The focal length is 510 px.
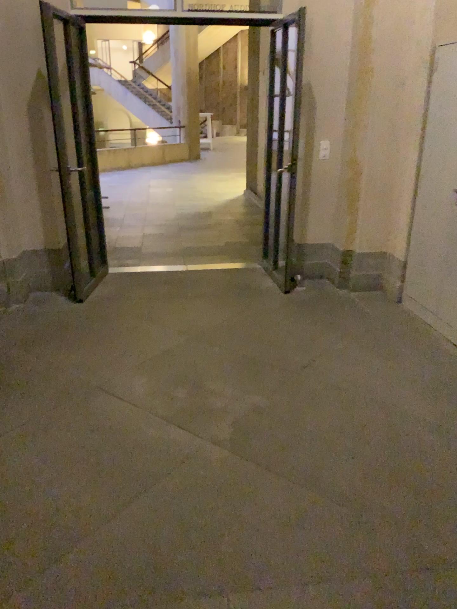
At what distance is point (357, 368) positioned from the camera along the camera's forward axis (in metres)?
3.08

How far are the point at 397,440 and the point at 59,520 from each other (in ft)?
5.06

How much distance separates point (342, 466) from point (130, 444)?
979 millimetres

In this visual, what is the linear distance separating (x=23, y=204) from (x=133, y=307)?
4.09 feet

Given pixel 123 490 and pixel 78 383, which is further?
pixel 78 383

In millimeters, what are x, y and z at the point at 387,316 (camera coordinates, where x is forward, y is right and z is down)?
(3822, 1209, 140)

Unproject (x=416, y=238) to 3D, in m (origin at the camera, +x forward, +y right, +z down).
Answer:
(3.80, 1.42, -0.45)

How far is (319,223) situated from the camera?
447 cm

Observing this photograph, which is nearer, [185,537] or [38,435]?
[185,537]

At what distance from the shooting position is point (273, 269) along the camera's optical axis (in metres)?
4.85

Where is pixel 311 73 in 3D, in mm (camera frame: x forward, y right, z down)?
(4141, 688, -1831)

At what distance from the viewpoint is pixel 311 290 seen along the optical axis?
4352 millimetres

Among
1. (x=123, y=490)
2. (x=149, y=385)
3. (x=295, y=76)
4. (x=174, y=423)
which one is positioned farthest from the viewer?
(x=295, y=76)

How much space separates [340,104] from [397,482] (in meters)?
2.97

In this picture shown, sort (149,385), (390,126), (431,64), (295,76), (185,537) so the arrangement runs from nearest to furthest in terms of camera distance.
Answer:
(185,537), (149,385), (431,64), (390,126), (295,76)

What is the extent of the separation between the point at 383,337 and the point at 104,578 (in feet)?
7.86

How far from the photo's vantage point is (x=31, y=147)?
414 centimetres

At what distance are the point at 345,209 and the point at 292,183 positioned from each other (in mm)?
567

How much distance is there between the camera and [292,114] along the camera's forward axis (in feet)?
14.5

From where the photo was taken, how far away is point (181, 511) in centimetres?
200

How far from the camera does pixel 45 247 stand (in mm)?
4262

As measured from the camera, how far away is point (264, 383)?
9.61 ft

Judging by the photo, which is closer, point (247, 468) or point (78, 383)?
point (247, 468)
